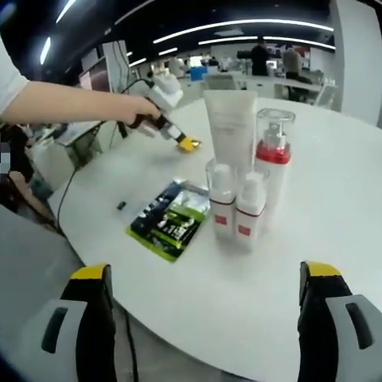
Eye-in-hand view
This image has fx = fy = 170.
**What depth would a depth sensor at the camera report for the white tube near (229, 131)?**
Depth: 176mm.

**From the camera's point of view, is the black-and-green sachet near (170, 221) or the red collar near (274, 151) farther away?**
I'd go with the black-and-green sachet.

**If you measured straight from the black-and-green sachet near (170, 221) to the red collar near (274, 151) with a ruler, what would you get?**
194mm

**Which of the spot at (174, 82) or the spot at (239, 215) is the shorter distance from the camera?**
The spot at (239, 215) sits closer.

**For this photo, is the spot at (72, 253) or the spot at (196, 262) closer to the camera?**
Closer: the spot at (196, 262)

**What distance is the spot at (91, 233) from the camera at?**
The camera is 293mm from the spot at (91, 233).

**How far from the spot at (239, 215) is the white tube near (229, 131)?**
Estimated: 92mm.

